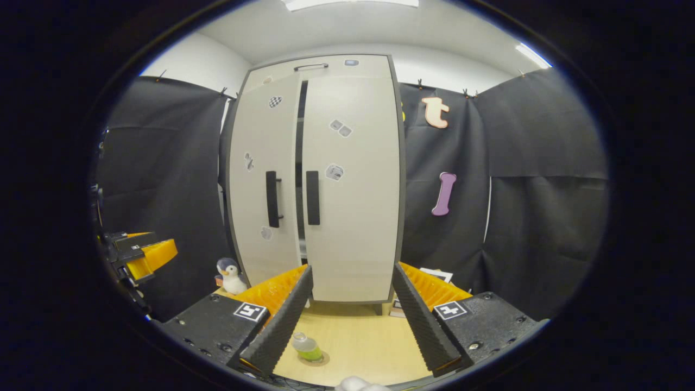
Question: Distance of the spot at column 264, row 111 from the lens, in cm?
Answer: Close to 39.4 centimetres.

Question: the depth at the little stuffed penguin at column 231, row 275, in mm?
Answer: 565 millimetres, roughly.

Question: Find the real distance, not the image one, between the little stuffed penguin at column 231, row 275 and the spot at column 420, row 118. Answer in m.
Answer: My estimate is 1.426 metres.

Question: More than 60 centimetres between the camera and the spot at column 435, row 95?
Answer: Yes.

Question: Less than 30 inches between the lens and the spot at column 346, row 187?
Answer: Yes.

